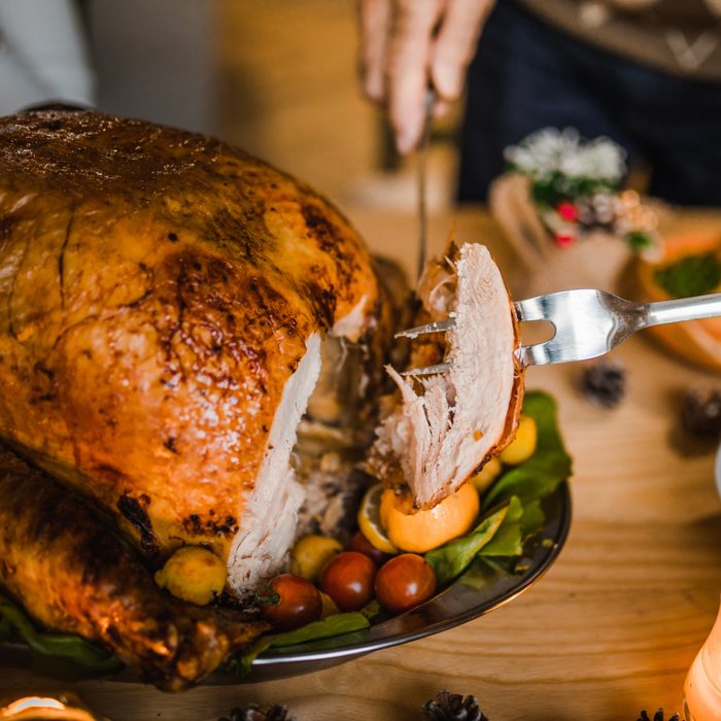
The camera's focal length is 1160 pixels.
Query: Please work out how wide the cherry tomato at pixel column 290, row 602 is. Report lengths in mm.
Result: Approx. 31 millimetres
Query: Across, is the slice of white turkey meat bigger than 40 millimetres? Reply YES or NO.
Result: YES
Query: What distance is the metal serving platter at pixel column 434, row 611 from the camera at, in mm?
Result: Approx. 554 millimetres
